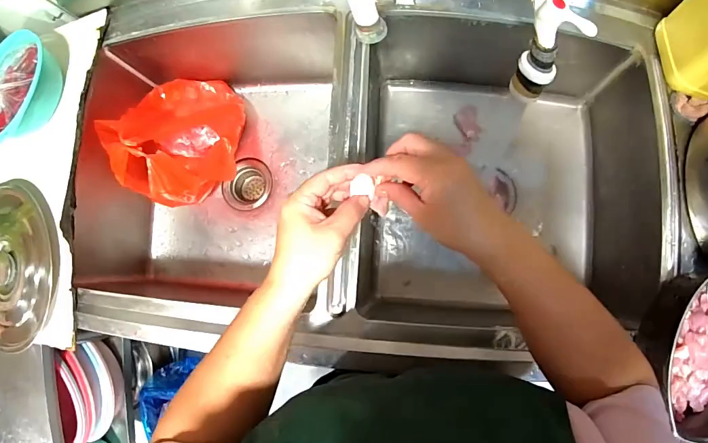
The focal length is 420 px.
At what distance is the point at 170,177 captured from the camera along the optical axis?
0.581m

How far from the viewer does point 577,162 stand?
0.763 m

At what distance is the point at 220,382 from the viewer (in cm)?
34.2

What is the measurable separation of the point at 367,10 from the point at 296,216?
0.277 meters

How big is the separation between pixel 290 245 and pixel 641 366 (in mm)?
330

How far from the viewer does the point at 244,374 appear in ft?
1.132

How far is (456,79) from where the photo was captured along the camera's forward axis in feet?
2.674

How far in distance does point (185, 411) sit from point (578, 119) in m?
0.862

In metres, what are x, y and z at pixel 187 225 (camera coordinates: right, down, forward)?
(-0.359, 0.005, 0.856)

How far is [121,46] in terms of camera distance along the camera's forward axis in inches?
25.90

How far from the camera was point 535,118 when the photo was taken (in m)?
0.783

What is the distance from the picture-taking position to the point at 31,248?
563 millimetres

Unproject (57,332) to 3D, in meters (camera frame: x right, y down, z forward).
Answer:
(-0.499, 0.177, 0.556)

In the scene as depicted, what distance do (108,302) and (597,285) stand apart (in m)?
0.858

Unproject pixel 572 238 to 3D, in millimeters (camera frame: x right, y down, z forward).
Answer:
(434, 22, 749)

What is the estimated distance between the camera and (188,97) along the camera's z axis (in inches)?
31.20
